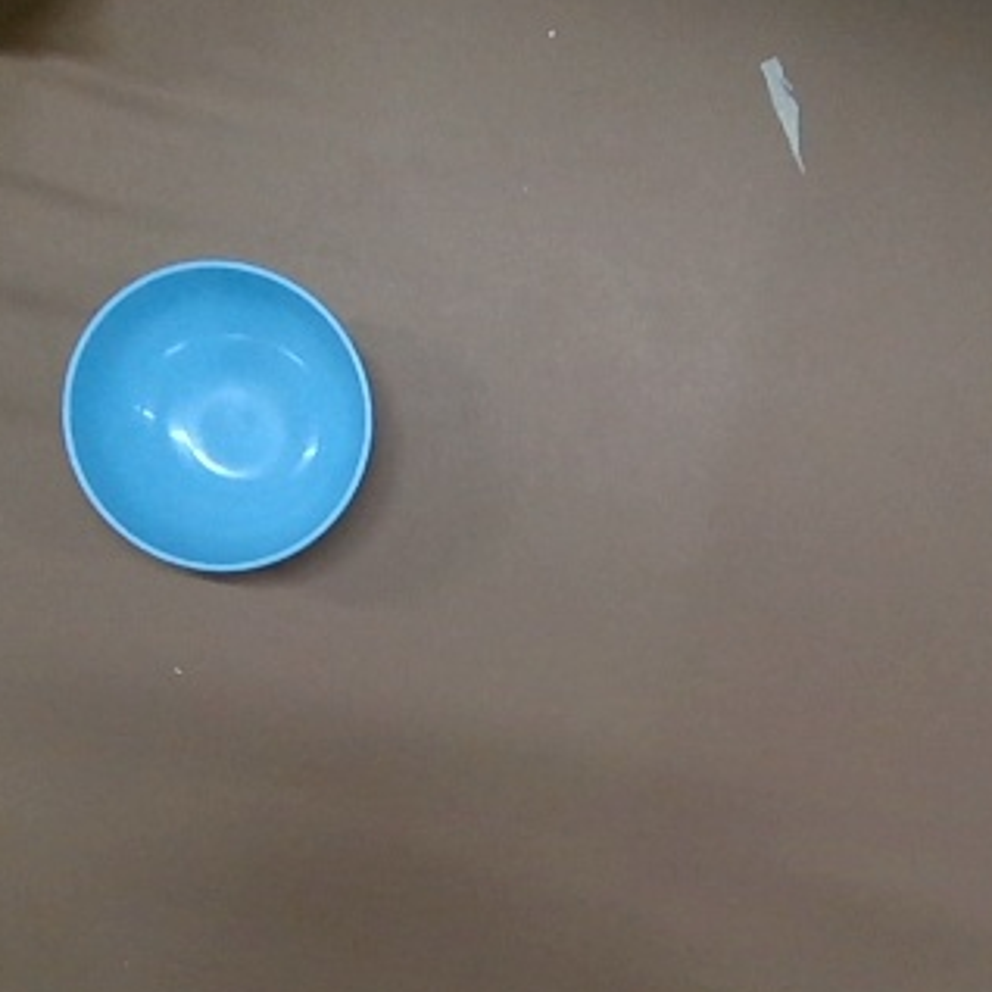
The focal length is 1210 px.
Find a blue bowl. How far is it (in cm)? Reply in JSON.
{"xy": [219, 416], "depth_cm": 56.3}
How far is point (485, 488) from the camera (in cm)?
58.7
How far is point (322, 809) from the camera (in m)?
0.602
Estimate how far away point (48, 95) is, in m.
0.554
